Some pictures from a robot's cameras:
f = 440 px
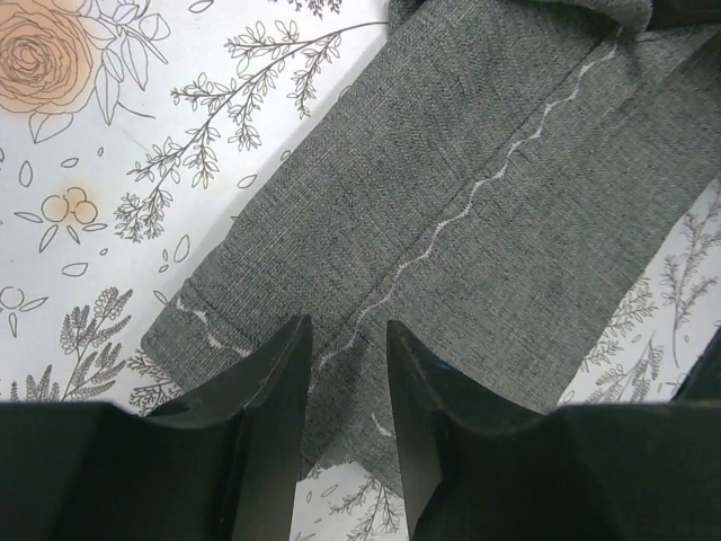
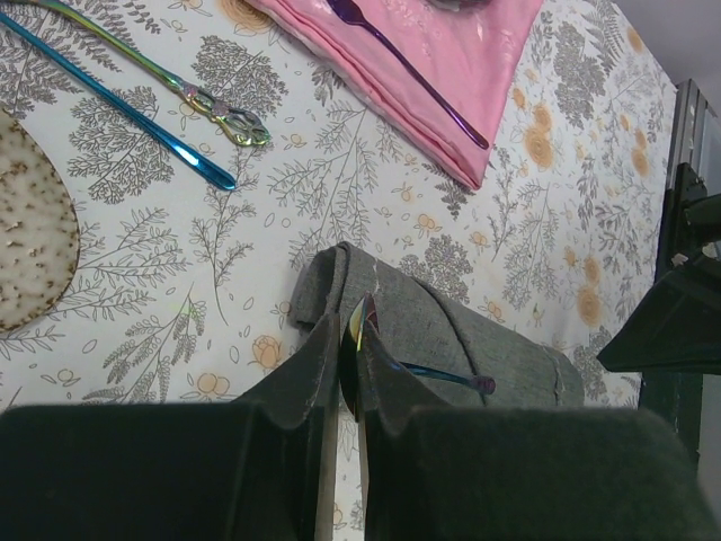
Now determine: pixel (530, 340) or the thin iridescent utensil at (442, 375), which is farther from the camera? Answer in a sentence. Comparing how far pixel (530, 340) and the thin iridescent utensil at (442, 375) are from the camera, the farther is pixel (530, 340).
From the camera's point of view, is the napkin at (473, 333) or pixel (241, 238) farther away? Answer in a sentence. Between pixel (241, 238) and the napkin at (473, 333), the object deeper in the scene is the napkin at (473, 333).
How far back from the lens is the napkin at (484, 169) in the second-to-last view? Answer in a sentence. In camera coordinates, the napkin at (484, 169) in the second-to-last view has a depth of 18.0 cm.
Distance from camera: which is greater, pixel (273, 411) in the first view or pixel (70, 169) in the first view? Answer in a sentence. Comparing pixel (273, 411) in the first view with pixel (70, 169) in the first view, the object at greater depth is pixel (70, 169) in the first view.
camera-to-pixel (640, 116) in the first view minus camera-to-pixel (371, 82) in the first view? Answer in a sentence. Along the optical axis, pixel (640, 116) in the first view lies beyond pixel (371, 82) in the first view by 3.3 cm.
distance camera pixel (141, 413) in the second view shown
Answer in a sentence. From the lens, pixel (141, 413) in the second view shown is about 3.4 cm away.
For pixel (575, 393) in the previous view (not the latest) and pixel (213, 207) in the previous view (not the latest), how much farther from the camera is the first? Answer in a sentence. From the viewpoint, pixel (575, 393) in the previous view (not the latest) is farther than pixel (213, 207) in the previous view (not the latest) by approximately 5.8 cm.
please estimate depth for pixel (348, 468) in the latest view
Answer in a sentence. From where the picture was taken, pixel (348, 468) in the latest view is about 27.7 cm away.
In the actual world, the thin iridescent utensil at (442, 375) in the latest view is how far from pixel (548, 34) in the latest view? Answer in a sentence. Measured in 3D, the distance from the thin iridescent utensil at (442, 375) in the latest view to pixel (548, 34) in the latest view is 44.7 cm.
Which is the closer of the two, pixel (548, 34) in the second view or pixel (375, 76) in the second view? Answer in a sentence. Looking at pixel (548, 34) in the second view and pixel (375, 76) in the second view, the camera sits closer to pixel (375, 76) in the second view.
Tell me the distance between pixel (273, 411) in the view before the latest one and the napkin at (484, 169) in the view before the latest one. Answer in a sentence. The straight-line distance between pixel (273, 411) in the view before the latest one and the napkin at (484, 169) in the view before the latest one is 14.2 cm.
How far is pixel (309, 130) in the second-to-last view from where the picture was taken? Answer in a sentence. Seen from the camera, pixel (309, 130) in the second-to-last view lies at a depth of 17.1 cm.
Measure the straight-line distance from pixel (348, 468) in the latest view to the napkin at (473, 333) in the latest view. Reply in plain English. Straight-line distance, pixel (348, 468) in the latest view to the napkin at (473, 333) in the latest view: 12.6 cm.
